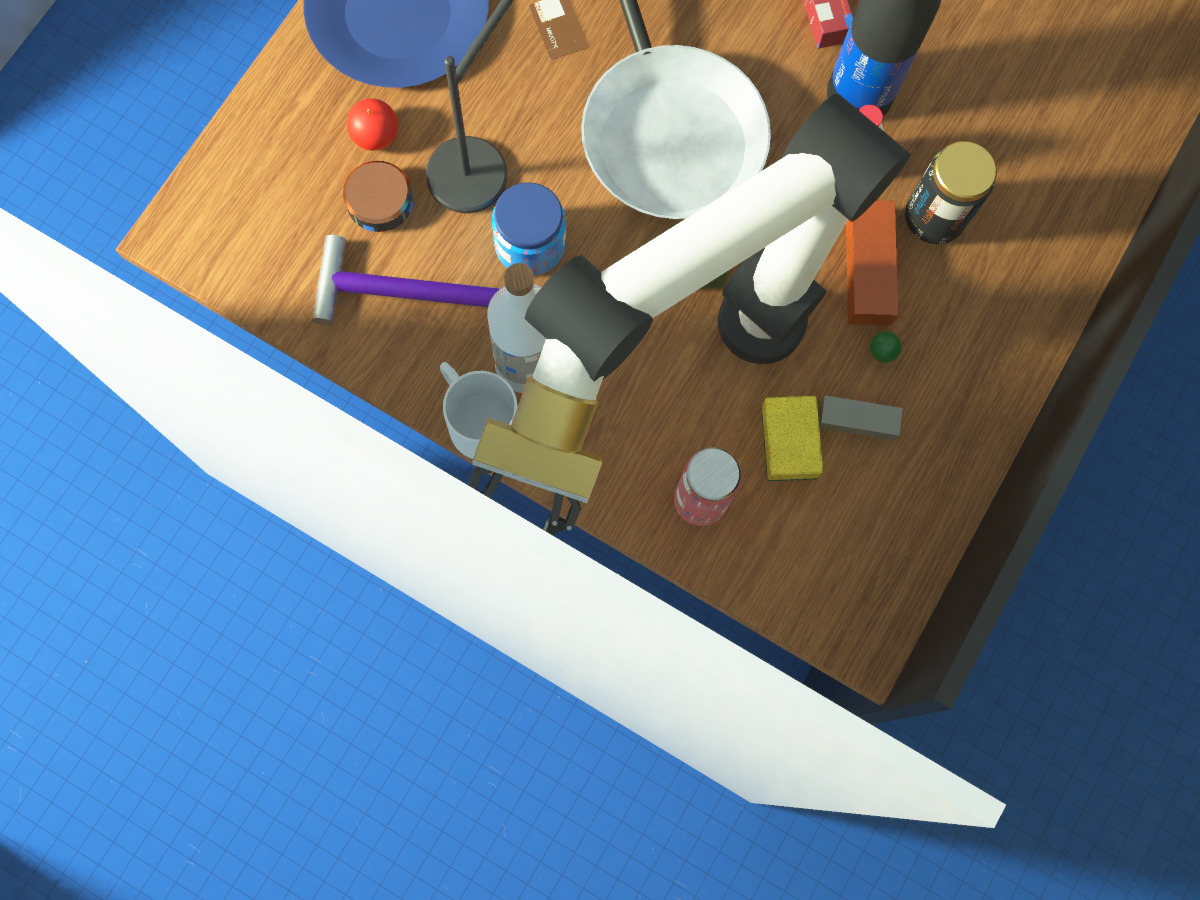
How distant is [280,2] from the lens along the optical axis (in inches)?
106.30

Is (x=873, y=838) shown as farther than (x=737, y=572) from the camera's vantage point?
Yes

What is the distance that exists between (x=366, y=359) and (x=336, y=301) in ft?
0.27

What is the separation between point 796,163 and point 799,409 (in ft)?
1.42

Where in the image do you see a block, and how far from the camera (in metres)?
(872,266), 1.700 metres

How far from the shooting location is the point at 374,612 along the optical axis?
2422 mm

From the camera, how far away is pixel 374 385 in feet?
5.53

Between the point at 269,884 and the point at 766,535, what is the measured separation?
1183 mm

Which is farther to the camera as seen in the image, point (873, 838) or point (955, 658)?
point (873, 838)

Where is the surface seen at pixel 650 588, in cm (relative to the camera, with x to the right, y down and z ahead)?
(9.0, 24.8, 244.6)

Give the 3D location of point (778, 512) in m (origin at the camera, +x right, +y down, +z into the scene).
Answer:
(0.217, 0.076, 1.663)

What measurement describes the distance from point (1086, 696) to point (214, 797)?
5.026ft

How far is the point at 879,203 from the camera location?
1.72m

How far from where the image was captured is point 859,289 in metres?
1.69

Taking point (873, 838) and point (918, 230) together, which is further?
point (873, 838)

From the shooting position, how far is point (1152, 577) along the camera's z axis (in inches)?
97.56

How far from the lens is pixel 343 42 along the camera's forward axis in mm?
1785

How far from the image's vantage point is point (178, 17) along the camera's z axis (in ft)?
8.81
